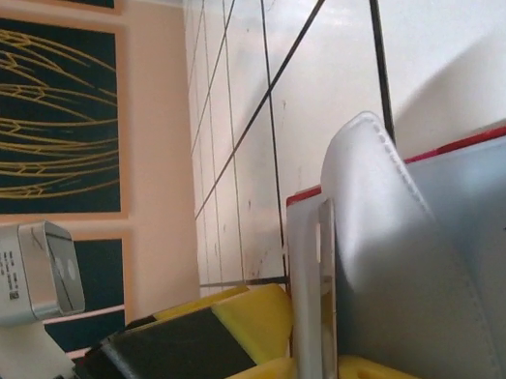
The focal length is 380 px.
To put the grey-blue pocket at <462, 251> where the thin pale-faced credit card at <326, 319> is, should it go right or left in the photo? left
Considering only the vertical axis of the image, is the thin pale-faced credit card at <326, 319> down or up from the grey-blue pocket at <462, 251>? down
